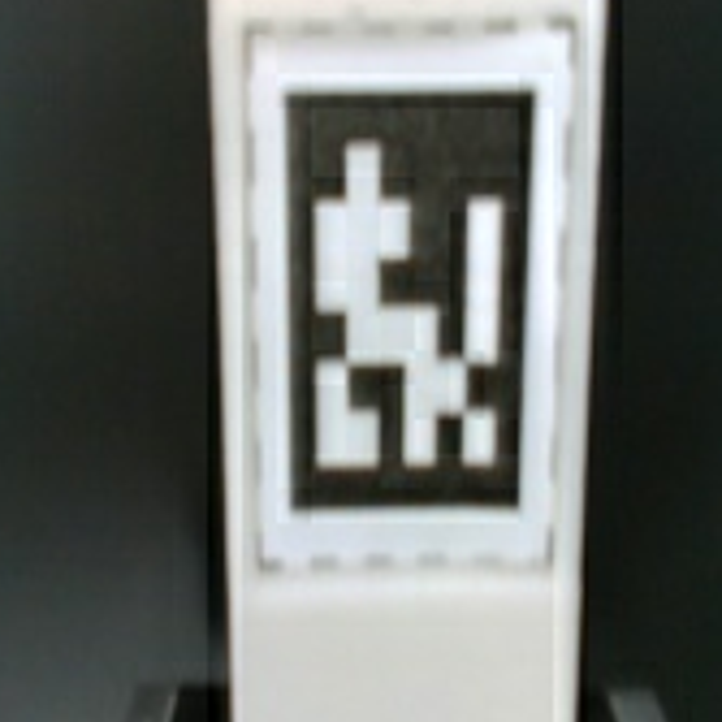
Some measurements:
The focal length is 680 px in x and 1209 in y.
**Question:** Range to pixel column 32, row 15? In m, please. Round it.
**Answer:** 0.10 meters

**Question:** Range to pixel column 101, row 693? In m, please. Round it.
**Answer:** 0.12 meters

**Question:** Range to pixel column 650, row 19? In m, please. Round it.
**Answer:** 0.11 meters

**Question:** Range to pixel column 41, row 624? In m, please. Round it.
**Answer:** 0.11 meters

